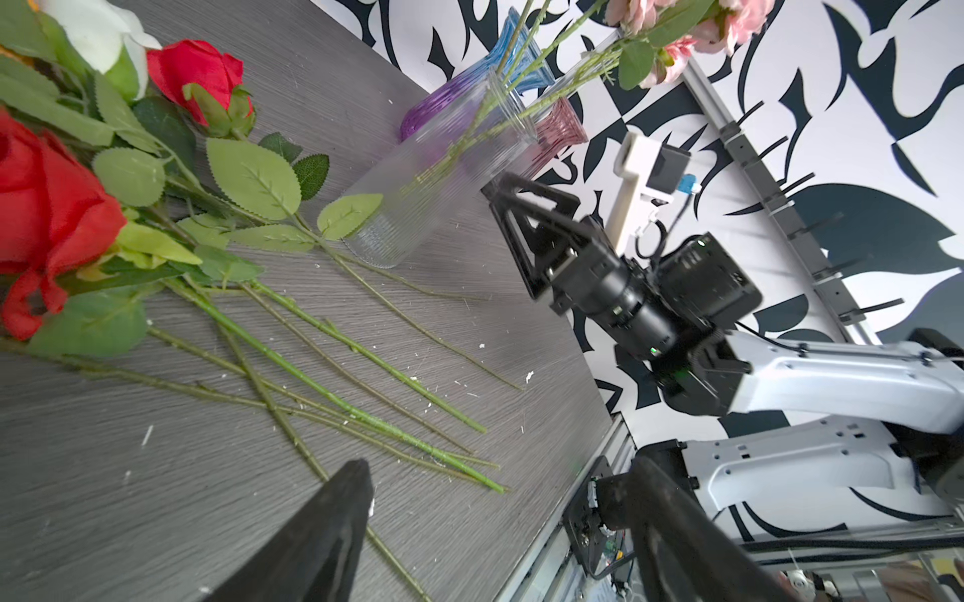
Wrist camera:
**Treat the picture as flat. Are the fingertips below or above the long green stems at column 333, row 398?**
below

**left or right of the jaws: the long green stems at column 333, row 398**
left

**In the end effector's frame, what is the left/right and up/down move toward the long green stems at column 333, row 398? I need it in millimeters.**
114 to the left; 88 down

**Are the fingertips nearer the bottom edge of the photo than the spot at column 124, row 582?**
no

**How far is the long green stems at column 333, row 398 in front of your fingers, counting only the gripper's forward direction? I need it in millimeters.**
124

